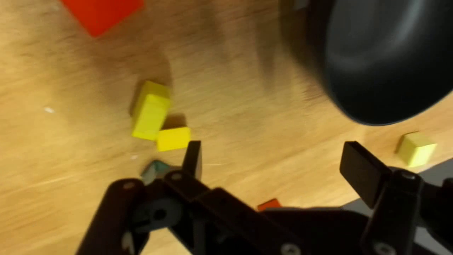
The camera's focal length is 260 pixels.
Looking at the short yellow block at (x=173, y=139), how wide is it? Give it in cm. 2.9 cm
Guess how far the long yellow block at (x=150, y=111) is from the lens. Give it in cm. 19.8 cm
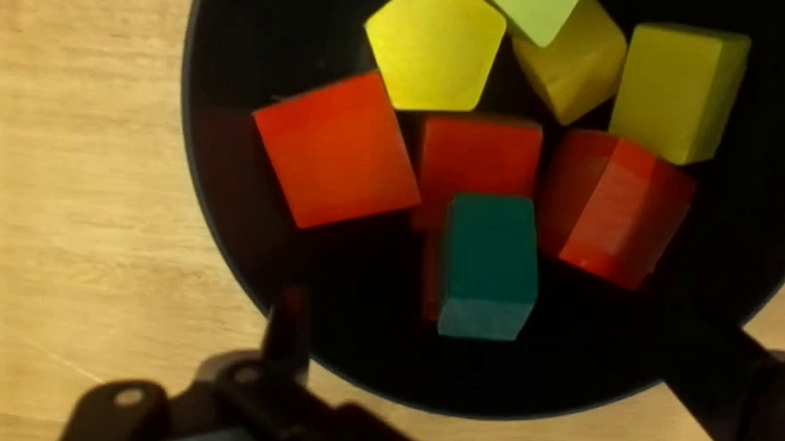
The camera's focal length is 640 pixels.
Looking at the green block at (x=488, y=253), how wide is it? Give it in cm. 2.5 cm
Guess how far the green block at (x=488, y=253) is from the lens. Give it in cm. 17.8 cm
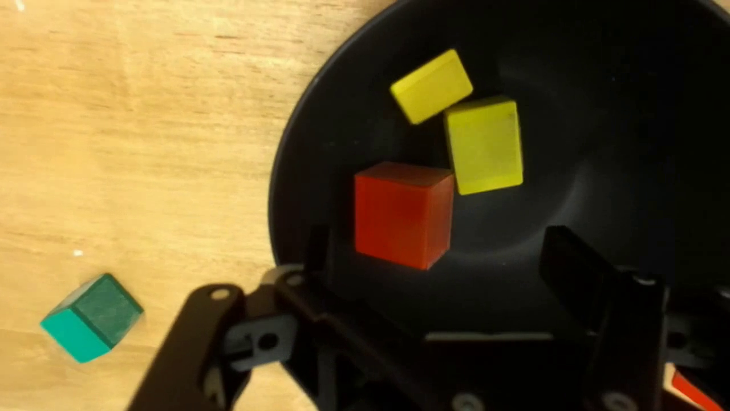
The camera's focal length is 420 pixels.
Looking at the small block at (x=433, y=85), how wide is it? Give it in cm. 2.8 cm
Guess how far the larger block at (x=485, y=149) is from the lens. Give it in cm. 16.8 cm
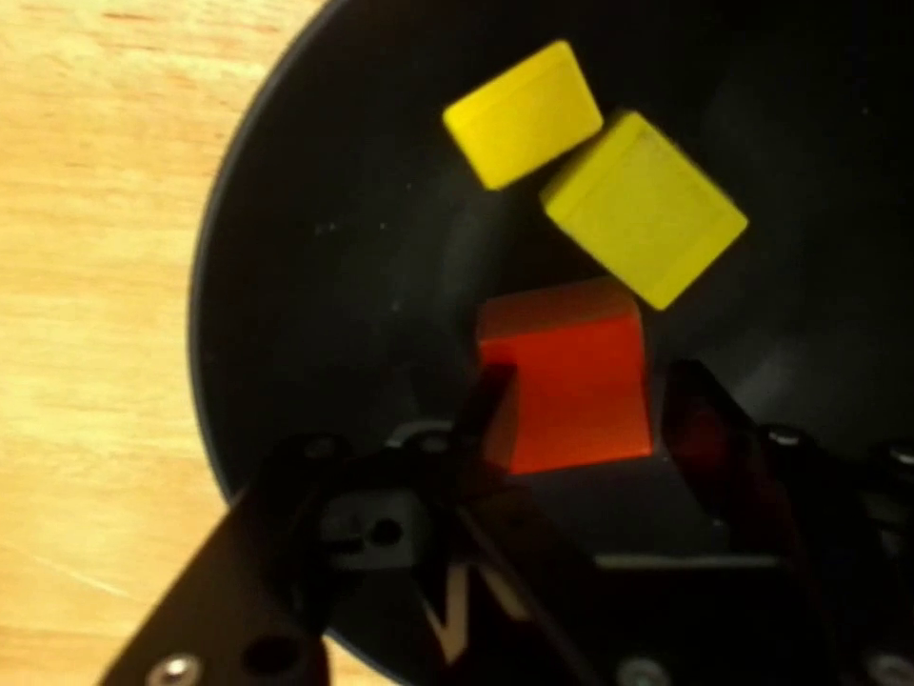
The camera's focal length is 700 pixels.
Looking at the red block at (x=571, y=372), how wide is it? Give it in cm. 2.9 cm
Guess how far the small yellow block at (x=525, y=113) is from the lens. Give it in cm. 13.5 cm
